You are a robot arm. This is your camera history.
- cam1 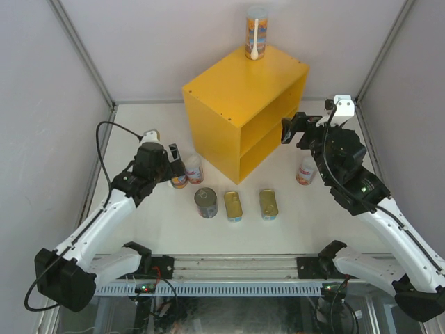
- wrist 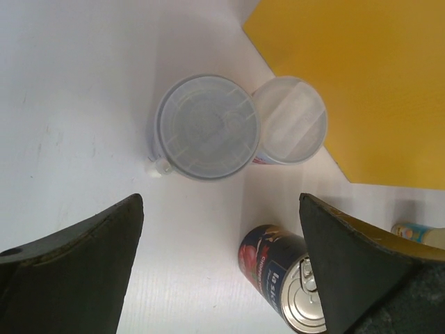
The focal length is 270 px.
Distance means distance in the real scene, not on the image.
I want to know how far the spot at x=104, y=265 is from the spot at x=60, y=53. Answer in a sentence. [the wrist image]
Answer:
Measured point to point, the spot at x=104, y=265 and the spot at x=60, y=53 are 0.249 m apart.
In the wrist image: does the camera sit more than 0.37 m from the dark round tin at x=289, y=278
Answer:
No.
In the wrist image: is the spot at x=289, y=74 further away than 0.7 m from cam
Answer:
No.
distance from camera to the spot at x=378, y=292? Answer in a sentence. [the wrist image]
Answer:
The camera is separated from the spot at x=378, y=292 by 0.072 m.
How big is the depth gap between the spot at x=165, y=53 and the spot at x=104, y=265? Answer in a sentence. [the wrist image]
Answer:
The camera's distance to the spot at x=165, y=53 is greater than its distance to the spot at x=104, y=265 by 0.190 m.
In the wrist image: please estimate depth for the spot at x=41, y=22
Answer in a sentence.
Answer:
The camera sees the spot at x=41, y=22 at a depth of 0.260 m.
